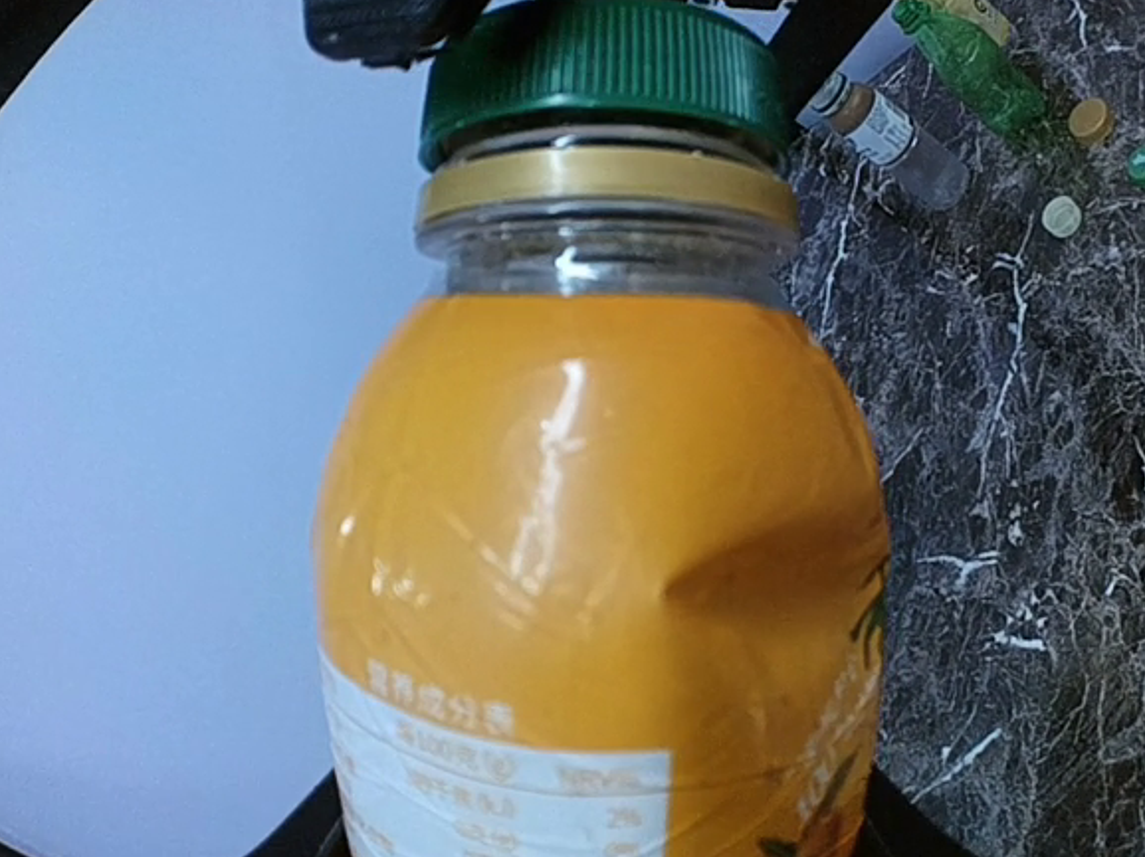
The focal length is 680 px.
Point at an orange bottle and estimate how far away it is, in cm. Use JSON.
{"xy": [605, 537], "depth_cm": 4.5}
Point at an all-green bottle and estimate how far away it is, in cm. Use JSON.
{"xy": [961, 52], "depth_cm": 43.3}
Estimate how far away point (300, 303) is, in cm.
62.9
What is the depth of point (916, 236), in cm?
57.6
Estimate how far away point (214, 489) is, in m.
0.554
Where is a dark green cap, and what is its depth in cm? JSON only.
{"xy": [577, 58], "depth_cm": 5.2}
